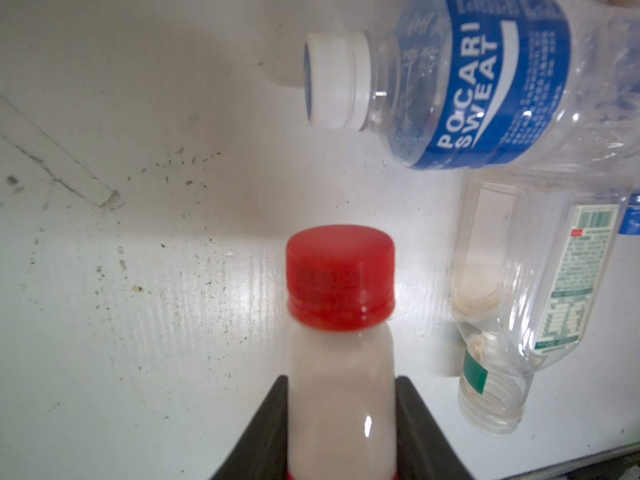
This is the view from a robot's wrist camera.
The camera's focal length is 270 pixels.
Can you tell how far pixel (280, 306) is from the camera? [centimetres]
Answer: 16.0 cm
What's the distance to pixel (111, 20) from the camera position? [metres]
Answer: 0.112 m
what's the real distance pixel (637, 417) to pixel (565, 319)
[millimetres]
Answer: 319 mm
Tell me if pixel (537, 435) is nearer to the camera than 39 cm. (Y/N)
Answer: Y
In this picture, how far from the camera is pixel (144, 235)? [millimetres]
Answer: 137 mm
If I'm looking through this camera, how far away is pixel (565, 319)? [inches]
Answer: 4.9 in
